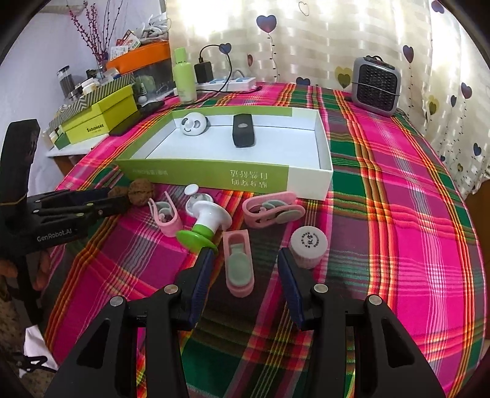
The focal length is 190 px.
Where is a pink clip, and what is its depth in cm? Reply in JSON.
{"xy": [262, 217], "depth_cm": 14.8}
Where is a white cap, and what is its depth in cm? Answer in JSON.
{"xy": [308, 243], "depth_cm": 12.1}
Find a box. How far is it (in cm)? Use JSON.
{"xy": [290, 154], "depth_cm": 21.6}
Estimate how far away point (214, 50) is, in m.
0.497
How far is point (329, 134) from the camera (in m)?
0.248
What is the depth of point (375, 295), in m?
0.064
